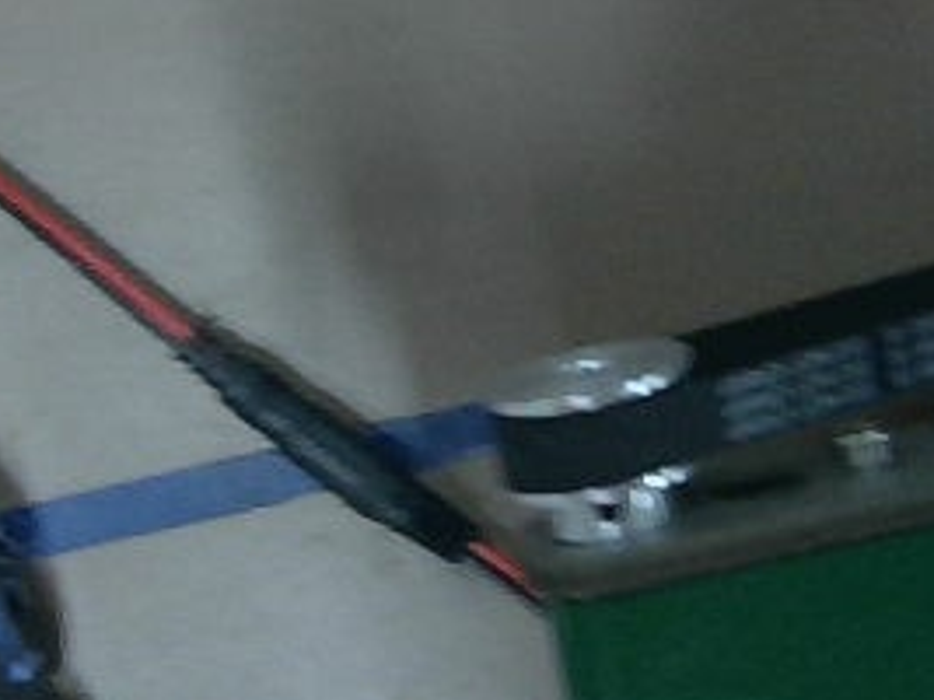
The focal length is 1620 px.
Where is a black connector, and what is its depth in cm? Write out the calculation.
Pixel: (355, 460)
Opposite edges: (190, 339), (467, 547)
Span in pixels = √((467 - 190)² + (547 - 339)²) = 346 px
Physical span ≈ 5.9 cm
Depth = focal length × physical span / span in pixels = 1620 × 5.9 / 346 = 27.6 cm
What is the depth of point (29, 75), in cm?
27.1
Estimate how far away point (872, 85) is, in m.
0.27
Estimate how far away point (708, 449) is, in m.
0.21
